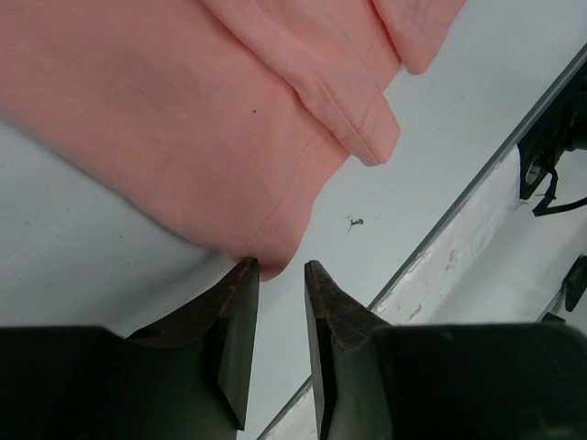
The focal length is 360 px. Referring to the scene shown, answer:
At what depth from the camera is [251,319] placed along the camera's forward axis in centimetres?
13.0

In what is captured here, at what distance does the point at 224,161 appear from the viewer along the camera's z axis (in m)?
0.137

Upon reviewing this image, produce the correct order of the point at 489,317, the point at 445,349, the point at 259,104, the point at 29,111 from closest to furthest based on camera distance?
the point at 445,349
the point at 29,111
the point at 259,104
the point at 489,317

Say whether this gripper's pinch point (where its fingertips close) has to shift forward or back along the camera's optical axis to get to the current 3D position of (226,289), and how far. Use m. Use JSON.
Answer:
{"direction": "back", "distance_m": 0.042}

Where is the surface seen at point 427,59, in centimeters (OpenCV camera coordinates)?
(6.6, -8.3, 17.7)

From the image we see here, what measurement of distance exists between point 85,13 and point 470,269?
0.365 metres

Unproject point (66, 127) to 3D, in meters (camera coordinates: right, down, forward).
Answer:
(-0.067, -0.028, 0.104)

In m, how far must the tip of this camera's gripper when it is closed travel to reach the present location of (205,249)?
0.033

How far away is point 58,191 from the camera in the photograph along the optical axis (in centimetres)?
11.1

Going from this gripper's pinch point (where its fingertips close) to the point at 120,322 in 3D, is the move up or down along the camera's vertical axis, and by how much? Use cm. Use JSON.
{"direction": "down", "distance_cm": 2.2}

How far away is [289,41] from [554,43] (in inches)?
11.31

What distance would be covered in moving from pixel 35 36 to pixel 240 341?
100 mm

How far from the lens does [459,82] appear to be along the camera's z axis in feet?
0.756

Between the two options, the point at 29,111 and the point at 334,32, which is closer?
the point at 29,111

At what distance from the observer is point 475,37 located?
0.224m

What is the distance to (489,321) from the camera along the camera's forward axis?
470 millimetres

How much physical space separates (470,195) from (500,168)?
0.043m

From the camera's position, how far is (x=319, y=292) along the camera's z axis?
4.04 inches

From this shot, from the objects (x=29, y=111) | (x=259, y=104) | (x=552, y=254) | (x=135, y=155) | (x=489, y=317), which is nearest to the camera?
(x=29, y=111)

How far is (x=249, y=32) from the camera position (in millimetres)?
125

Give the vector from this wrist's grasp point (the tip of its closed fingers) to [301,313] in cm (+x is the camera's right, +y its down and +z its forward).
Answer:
(0.9, 3.5, 6.0)

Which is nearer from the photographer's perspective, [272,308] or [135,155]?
[135,155]

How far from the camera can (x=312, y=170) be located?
16.6cm

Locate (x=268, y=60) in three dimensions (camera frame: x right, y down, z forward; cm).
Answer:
(-1.0, -6.1, 13.2)

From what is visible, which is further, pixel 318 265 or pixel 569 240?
pixel 569 240

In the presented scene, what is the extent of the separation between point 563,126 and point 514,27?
0.154 m
